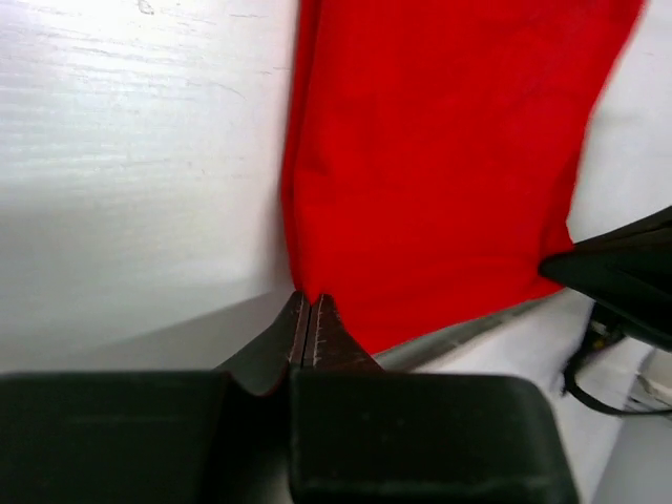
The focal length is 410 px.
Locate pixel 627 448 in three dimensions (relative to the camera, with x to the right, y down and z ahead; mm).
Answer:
(563, 363, 767)

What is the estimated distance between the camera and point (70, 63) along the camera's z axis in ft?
0.32

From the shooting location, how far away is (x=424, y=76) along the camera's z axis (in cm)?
16.3

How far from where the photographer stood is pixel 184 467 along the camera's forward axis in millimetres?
33

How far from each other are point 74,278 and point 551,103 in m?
0.25

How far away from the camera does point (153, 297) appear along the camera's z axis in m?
0.13

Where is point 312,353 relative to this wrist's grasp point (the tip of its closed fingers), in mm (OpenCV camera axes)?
(2, 5, -59)

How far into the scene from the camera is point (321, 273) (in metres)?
0.16

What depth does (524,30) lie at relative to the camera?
193 mm

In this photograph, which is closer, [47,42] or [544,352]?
[47,42]

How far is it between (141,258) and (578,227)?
32.4 centimetres

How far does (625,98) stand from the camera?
303mm

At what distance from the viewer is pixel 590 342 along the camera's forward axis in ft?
1.38

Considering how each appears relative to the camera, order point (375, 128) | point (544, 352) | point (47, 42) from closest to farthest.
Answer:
point (47, 42) < point (375, 128) < point (544, 352)

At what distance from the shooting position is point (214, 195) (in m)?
0.13

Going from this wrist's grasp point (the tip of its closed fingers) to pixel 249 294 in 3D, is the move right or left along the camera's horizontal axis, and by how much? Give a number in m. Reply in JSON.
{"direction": "left", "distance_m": 0.023}

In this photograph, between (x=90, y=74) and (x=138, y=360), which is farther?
(x=138, y=360)

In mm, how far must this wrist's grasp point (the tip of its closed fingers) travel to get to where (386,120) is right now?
75

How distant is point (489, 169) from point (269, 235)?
12.8 centimetres

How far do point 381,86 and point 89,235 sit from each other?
10.9 cm

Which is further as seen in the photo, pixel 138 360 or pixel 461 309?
pixel 461 309

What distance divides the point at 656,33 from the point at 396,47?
274 mm

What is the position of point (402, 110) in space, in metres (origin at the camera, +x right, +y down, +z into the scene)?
(0.029, -0.057, 0.162)

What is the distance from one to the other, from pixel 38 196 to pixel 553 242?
0.899 ft

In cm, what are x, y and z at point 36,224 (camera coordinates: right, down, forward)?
(-7.4, -0.8, 10.4)

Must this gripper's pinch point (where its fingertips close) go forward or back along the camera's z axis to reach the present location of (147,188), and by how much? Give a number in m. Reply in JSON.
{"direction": "back", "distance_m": 0.032}

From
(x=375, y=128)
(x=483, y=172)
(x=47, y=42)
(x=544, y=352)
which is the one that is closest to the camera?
(x=47, y=42)
